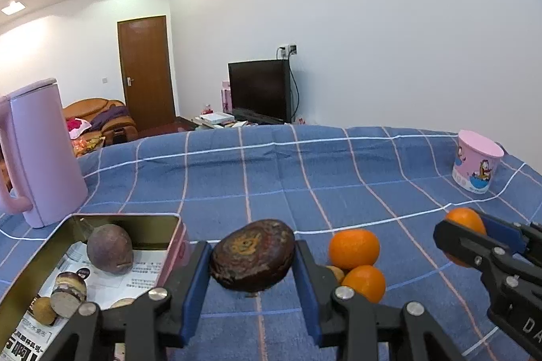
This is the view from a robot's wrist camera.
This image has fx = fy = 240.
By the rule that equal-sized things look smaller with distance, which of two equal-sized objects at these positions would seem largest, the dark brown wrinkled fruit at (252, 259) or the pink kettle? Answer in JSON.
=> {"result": "the dark brown wrinkled fruit"}
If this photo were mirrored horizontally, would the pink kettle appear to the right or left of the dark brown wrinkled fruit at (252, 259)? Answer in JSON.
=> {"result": "right"}
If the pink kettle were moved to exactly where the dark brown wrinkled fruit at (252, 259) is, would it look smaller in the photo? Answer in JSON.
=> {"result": "no"}
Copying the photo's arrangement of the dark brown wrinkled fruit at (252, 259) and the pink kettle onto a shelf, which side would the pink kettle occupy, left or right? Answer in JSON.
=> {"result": "left"}
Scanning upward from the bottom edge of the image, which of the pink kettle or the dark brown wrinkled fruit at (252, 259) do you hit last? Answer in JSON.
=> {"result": "the pink kettle"}
